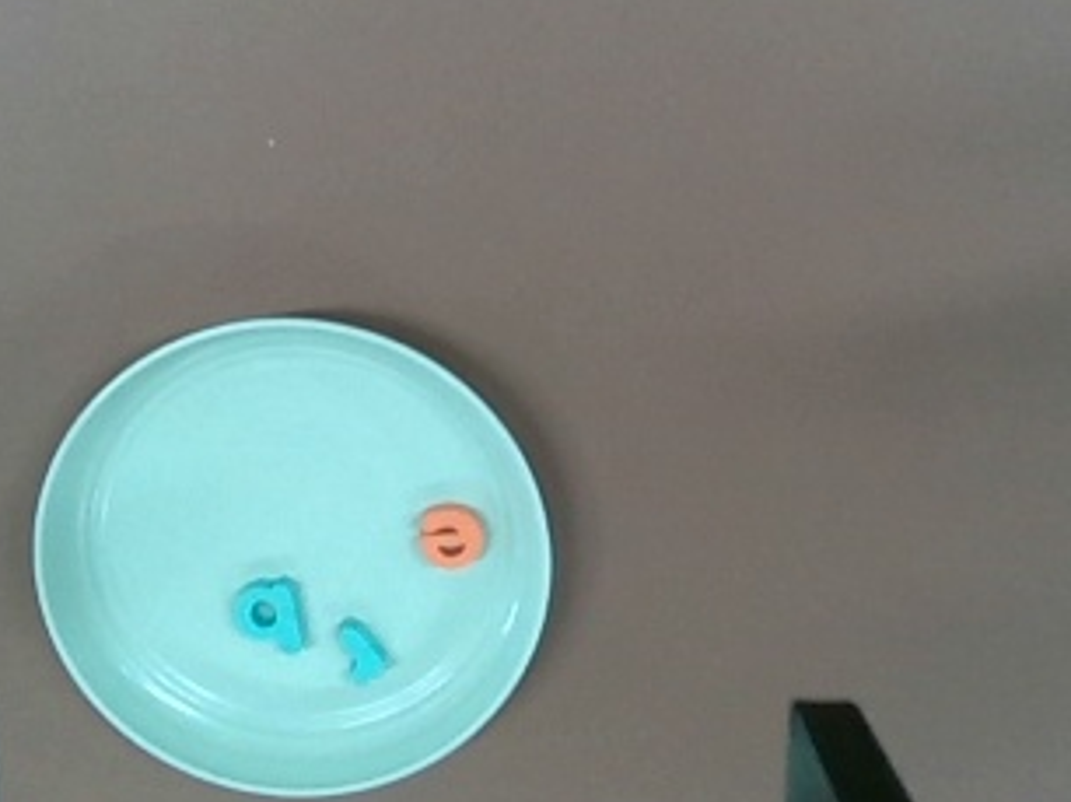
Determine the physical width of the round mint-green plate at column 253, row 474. Roughly 0.199 meters.
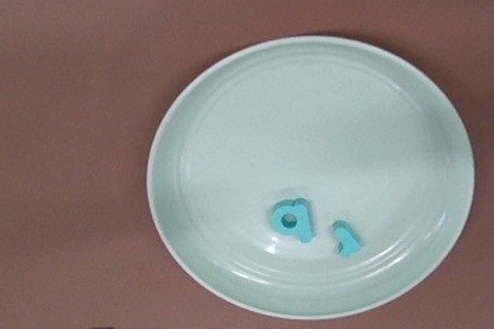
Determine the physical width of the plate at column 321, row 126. Roughly 0.196 meters.
